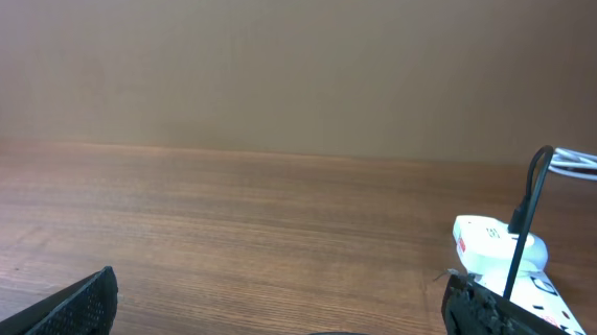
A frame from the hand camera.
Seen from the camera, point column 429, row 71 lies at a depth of 56.1 cm.
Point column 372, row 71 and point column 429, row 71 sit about 9.0 cm from each other.
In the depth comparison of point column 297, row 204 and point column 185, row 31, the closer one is point column 297, row 204.
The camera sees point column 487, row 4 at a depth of 51.0 cm.
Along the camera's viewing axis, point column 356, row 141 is 63.0 cm out.
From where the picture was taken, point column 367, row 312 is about 31.9 cm away.
